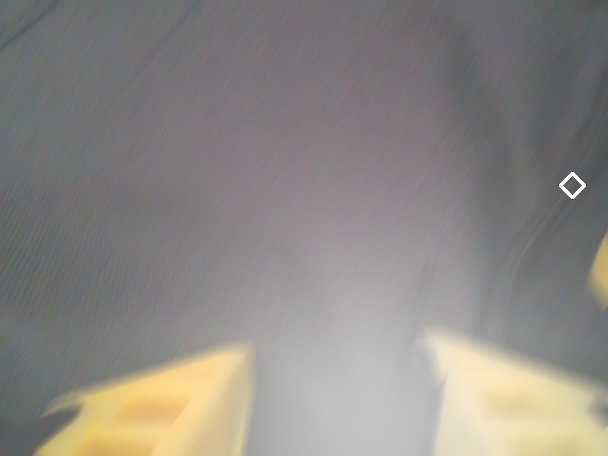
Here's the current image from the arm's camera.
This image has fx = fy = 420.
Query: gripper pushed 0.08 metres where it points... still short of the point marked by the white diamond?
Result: nope
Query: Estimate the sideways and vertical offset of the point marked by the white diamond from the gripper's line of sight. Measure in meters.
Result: Shift it 0.071 metres right and 0.023 metres up.
